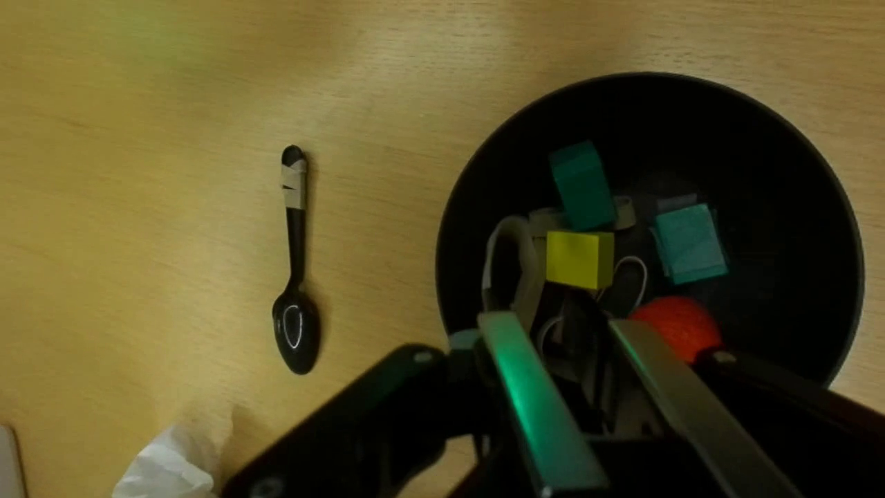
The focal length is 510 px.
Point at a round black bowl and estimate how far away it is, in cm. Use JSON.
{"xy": [781, 180], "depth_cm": 21.7}
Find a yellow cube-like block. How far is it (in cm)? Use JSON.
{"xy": [580, 259], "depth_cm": 26.0}
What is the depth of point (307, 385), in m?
0.344
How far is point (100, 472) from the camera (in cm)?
40.4
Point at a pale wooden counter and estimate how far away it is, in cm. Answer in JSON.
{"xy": [388, 104], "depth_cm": 33.9}
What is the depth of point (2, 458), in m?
0.426
